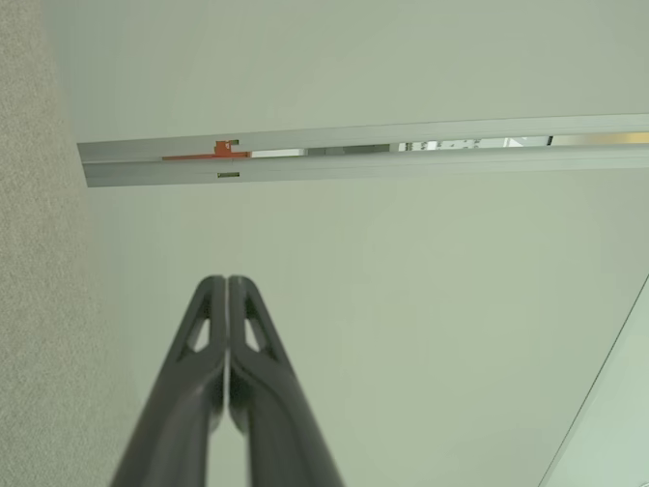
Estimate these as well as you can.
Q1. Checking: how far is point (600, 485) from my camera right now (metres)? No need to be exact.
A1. 1.27 m.

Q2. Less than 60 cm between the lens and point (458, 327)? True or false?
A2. False.

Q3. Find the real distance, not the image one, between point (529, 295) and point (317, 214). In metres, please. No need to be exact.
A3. I'd say 0.43 m.

